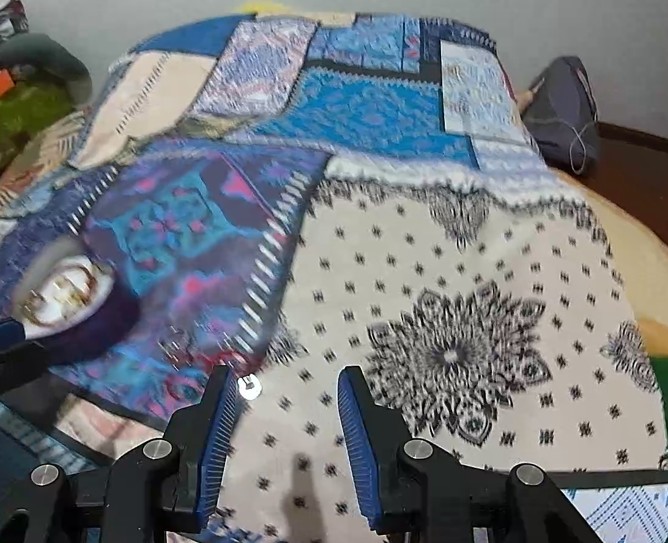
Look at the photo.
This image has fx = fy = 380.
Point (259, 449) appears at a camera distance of 0.178 metres.
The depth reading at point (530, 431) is 0.128 metres.
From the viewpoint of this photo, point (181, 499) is 0.061 metres away.
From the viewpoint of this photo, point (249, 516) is 0.154 metres away.
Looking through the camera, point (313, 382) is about 0.205 metres away.
